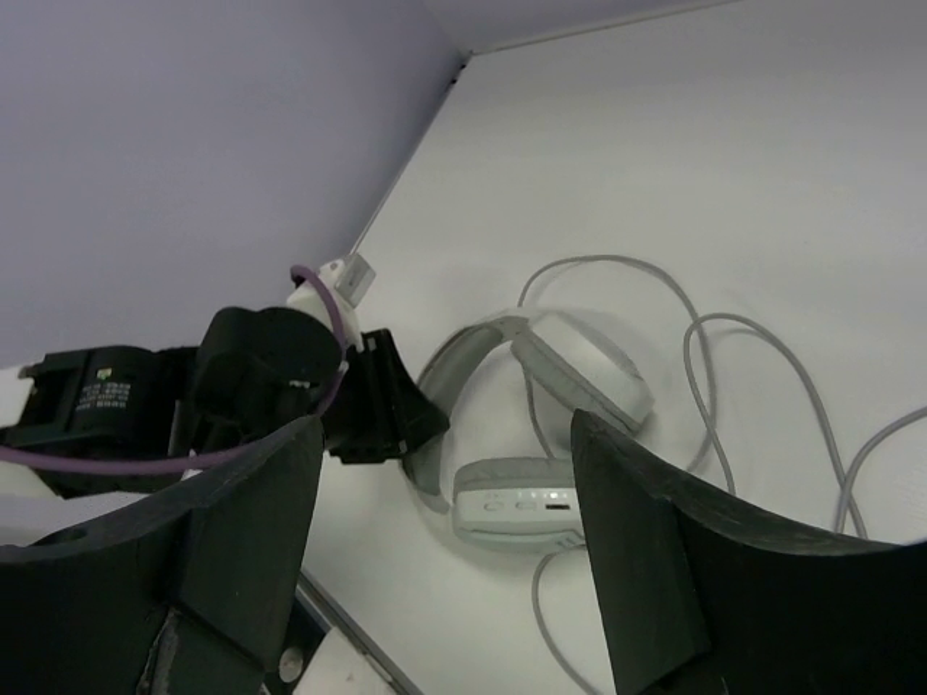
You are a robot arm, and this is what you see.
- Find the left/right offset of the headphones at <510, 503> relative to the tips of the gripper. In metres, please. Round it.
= 0.03 to the right
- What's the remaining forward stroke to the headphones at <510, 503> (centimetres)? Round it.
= 8
